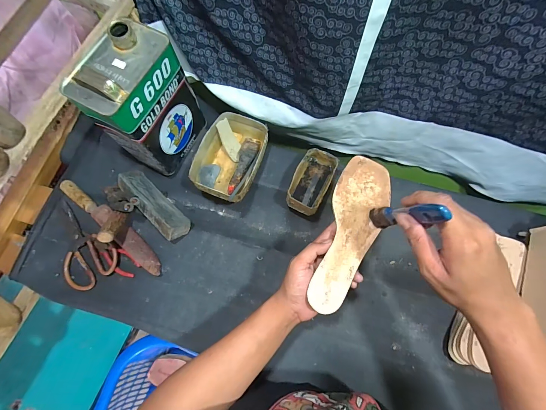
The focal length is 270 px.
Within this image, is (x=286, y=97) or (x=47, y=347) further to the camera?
(x=47, y=347)

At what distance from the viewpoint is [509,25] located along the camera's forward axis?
0.45 meters

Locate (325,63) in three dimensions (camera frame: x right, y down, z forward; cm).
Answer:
(10.6, -28.4, 55.1)

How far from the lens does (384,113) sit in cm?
73.1

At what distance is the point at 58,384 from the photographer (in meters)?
0.77

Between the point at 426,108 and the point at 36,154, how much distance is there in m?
0.92

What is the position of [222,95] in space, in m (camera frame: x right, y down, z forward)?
(-0.135, -0.295, 0.739)

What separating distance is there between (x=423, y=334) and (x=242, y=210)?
0.45 m

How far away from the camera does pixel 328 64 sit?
0.55 m

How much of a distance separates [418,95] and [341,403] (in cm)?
63.0

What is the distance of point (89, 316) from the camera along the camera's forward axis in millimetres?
808

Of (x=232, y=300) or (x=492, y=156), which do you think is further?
(x=492, y=156)

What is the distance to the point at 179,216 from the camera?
1.877ft

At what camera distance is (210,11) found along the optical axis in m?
0.57

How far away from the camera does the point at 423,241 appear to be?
11.06 inches

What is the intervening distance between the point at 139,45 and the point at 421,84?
566mm

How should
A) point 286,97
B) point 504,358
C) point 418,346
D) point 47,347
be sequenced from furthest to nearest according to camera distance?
point 47,347 > point 286,97 > point 418,346 > point 504,358

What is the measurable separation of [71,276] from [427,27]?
834 mm

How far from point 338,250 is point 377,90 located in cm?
43.0

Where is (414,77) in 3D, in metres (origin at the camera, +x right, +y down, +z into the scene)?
(0.308, -0.276, 0.594)

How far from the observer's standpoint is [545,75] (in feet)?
1.64

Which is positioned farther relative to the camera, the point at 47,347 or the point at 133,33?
the point at 47,347

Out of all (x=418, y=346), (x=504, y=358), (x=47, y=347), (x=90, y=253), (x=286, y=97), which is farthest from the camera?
(x=47, y=347)
